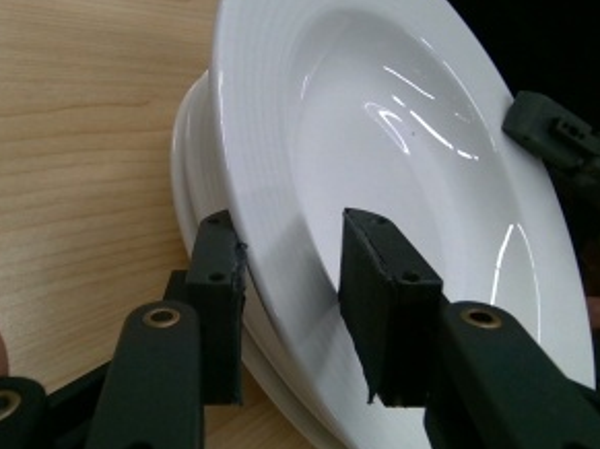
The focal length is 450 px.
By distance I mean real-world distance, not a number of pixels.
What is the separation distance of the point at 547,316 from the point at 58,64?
0.798ft

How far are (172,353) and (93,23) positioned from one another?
0.21m

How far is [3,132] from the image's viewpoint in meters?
0.15

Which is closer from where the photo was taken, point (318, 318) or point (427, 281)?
point (427, 281)

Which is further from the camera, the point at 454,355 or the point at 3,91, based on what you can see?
the point at 3,91

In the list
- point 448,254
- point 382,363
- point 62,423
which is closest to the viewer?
point 62,423

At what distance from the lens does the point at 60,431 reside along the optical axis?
58mm

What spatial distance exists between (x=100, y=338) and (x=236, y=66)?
0.09m

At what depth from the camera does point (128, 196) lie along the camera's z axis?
0.17 meters

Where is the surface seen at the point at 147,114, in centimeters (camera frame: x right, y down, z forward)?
(-7.2, -5.2, 20.4)

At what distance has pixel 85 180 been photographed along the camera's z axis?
6.38 inches

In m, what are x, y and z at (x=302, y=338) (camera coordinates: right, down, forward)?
(0.000, 0.023, 0.090)

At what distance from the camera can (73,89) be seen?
0.595 ft

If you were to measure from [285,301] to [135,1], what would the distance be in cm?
23.3

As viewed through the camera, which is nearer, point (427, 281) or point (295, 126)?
point (427, 281)

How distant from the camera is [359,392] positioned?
0.317 ft

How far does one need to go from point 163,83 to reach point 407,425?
19.4cm

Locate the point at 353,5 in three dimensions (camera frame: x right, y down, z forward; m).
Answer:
(0.021, -0.086, 0.178)

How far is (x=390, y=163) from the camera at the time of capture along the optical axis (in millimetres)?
204

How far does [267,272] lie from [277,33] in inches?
3.06

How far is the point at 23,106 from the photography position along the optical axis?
0.526 feet

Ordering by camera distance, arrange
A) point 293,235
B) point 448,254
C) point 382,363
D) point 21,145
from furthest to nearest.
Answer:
point 448,254 → point 21,145 → point 293,235 → point 382,363

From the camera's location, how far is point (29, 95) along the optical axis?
0.17 m
